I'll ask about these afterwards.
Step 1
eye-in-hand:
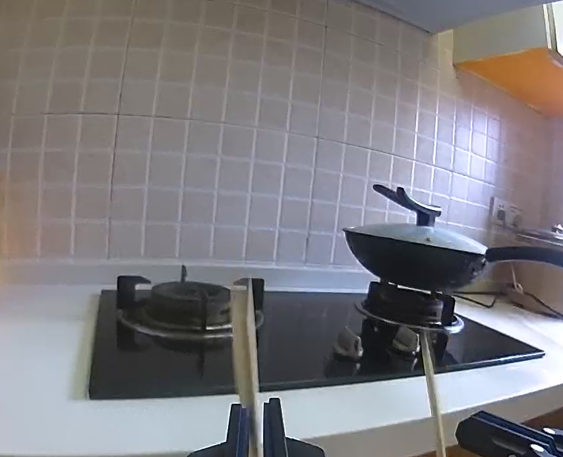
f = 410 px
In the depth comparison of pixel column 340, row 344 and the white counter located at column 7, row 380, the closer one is the white counter located at column 7, row 380.
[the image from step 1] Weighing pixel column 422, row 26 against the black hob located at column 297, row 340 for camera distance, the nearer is the black hob located at column 297, row 340.
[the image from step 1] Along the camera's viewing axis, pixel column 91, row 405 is 30 centimetres out.
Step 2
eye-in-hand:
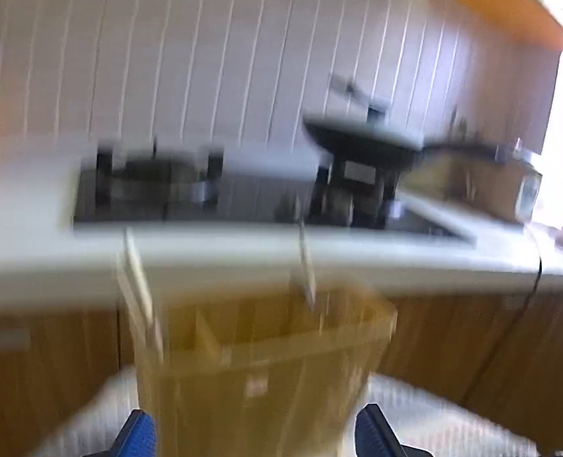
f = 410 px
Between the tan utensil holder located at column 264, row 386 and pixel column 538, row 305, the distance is 85 centimetres.
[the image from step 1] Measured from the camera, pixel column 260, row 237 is 90 centimetres away.
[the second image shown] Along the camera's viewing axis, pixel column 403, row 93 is 116 centimetres out.
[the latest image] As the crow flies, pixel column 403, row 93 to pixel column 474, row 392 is 87 centimetres.
